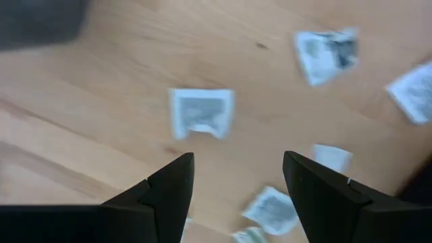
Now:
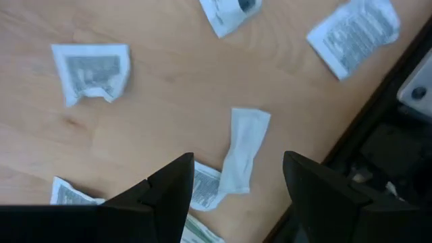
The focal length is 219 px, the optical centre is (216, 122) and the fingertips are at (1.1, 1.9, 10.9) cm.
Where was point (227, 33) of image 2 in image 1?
[320, 84]
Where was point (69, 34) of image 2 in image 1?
[184, 79]
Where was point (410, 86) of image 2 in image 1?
out of view
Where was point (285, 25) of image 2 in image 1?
[370, 79]
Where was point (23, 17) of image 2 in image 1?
[148, 66]
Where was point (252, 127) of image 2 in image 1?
[329, 161]
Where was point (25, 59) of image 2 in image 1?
[146, 99]
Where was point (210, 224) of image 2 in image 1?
out of view
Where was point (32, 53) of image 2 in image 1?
[152, 94]
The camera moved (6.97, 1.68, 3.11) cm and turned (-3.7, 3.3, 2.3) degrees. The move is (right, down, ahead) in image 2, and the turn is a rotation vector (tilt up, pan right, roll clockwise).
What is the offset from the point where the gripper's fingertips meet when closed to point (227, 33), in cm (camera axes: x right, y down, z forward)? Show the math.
Same point in image 1: (320, 84)
Lens distortion: small
With the camera's turn undone = (320, 84) rotated by (3.7, -3.3, -2.3) degrees = (304, 67)
Shift in x = 304 - 227 = 77 px
Pixels from centre = 304 - 216 = 88 px
Depth = (focal length * move right - pixels from centre * move ahead) / shift = (219 * 6.97 - 88 * 3.11) / 77 = (1526.43 - 273.68) / 77 = 1252.75 / 77 = 16.3 cm
Right of the camera = (x - centre x) * depth / focal length = (227 - 216) * 16.3 / 219 = 0.8 cm
Down from the camera = (y - centre y) * depth / focal length = (33 - 122) * 16.3 / 219 = -6.6 cm
Offset = (right, down, depth) - fingertips = (0.8, -6.6, 16.3) - (1.1, 1.9, 10.9) = (-0.3, -8.5, 5.4) cm
Would closing now pinch that exact spot? no
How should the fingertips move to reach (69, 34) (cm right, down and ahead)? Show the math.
Same point in image 1: (184, 79)
Lens distortion: small
With the camera's turn undone = (184, 79) rotated by (3.7, -3.3, -2.3) degrees = (168, 65)
Shift in x = 168 - 69 = 99 px
Pixels from centre = 168 - 216 = -48 px
Depth = (focal length * move right - pixels from centre * move ahead) / shift = (219 * 6.97 - (-48) * 3.11) / 99 = (1526.43 - (-149.28)) / 99 = 1675.71 / 99 = 16.9 cm
Right of the camera ~ -11.4 cm
Down from the camera ~ -7.0 cm
Offset = (right, down, depth) - fingertips = (-11.4, -7.0, 16.9) - (1.1, 1.9, 10.9) = (-12.5, -8.9, 6.0) cm
Would closing now pinch that exact spot? no
